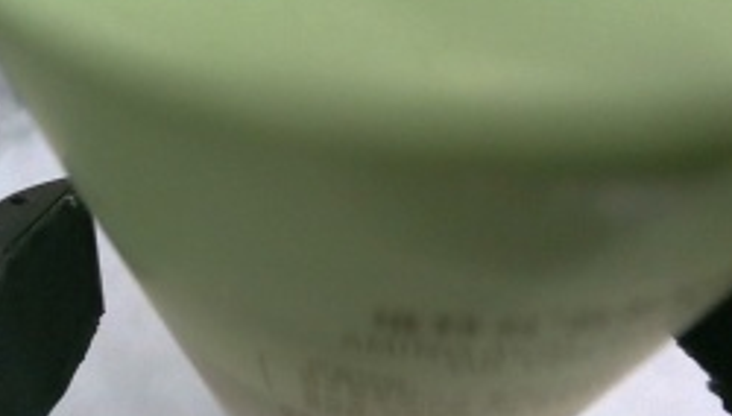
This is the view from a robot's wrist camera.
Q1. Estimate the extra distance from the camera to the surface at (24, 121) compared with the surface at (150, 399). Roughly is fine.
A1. 56 millimetres.

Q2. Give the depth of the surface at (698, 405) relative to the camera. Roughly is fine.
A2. 200 millimetres.

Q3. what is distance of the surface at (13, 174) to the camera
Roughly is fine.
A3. 238 millimetres.

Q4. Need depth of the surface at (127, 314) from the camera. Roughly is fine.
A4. 210 millimetres.

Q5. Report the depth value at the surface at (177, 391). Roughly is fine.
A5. 198 millimetres.

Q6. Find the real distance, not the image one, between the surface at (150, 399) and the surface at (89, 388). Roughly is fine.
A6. 21 millimetres.

